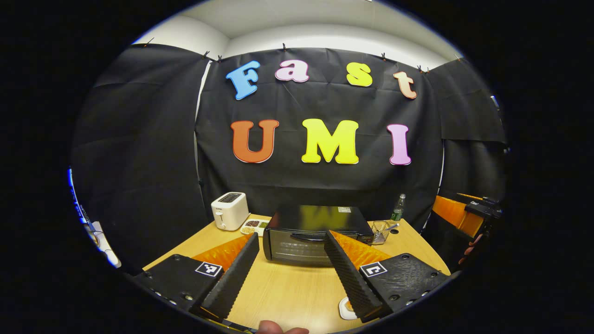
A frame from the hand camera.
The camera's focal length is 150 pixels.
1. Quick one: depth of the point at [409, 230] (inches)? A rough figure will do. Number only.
19
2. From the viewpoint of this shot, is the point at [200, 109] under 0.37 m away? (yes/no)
no
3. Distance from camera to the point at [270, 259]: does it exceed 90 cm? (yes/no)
no
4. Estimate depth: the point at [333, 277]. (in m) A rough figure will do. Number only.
0.32
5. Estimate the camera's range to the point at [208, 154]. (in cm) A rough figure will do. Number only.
87
